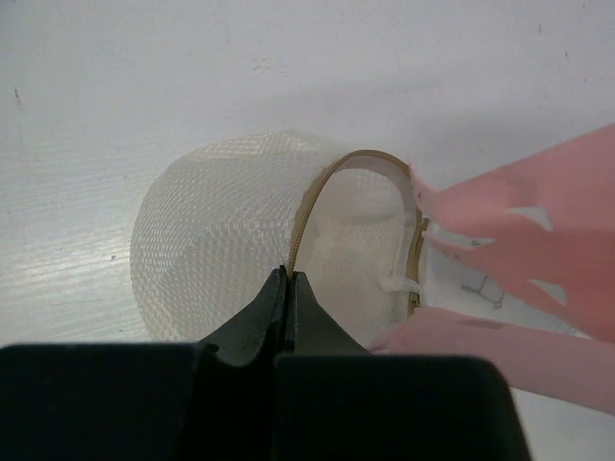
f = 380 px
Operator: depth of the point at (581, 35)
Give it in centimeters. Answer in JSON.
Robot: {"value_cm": 36.2}
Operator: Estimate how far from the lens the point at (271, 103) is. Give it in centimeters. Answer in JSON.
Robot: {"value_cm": 28.8}
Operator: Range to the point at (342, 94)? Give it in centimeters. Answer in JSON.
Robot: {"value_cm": 30.1}
